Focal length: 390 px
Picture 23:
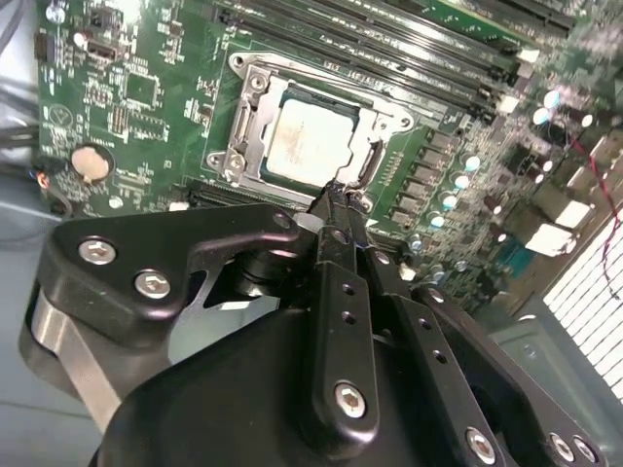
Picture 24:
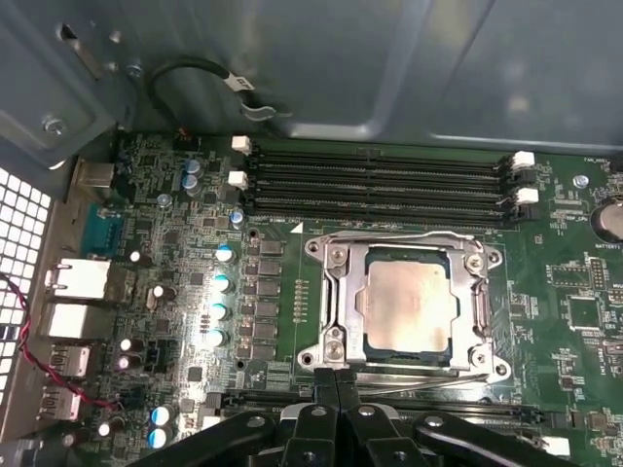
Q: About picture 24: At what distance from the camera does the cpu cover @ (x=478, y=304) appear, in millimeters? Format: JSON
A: {"answer_mm": 189}
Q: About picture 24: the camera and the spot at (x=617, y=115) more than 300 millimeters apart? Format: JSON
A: {"answer": false}
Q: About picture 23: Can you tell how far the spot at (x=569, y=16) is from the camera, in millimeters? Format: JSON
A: {"answer_mm": 178}
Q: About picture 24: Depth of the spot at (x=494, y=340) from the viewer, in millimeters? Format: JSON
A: {"answer_mm": 190}
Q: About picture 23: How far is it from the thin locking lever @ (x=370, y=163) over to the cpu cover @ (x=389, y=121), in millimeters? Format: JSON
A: {"answer_mm": 26}
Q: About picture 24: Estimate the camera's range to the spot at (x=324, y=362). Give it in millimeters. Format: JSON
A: {"answer_mm": 183}
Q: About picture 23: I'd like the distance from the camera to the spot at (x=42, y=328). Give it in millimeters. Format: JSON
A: {"answer_mm": 71}
